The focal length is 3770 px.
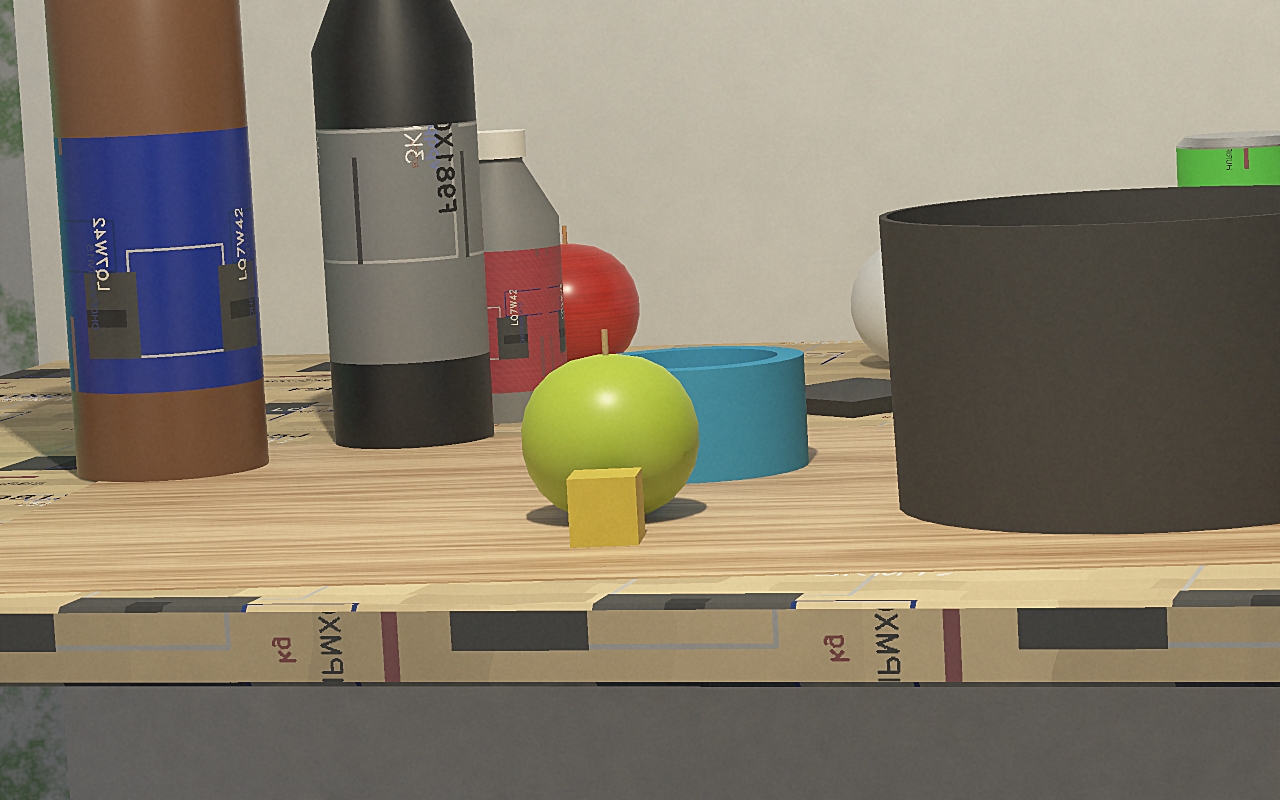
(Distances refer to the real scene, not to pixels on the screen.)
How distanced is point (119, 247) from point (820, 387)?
1.225ft

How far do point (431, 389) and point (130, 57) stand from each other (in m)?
0.21

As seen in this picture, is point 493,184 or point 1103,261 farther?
point 493,184

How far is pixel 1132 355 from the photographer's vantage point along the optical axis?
4.539ft

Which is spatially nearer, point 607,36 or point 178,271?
point 178,271

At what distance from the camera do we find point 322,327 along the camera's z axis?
225.1 cm

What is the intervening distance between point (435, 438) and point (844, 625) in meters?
0.52

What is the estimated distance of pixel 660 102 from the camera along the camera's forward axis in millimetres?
2178

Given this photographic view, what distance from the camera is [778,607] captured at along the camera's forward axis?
1.29 meters

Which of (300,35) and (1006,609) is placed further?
(300,35)

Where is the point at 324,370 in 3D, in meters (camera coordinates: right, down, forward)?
(-0.180, -0.017, 2.154)

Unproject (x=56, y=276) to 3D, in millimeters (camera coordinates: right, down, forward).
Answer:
(-354, -75, 2293)

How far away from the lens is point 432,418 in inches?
69.51

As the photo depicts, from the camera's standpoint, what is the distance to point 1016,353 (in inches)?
55.12

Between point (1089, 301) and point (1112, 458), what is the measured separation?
0.193 feet

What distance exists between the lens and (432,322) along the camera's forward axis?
5.778 feet

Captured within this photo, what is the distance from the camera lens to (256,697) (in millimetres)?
2292

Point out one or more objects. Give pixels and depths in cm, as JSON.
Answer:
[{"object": "block", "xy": [605, 507], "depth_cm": 142.9}]
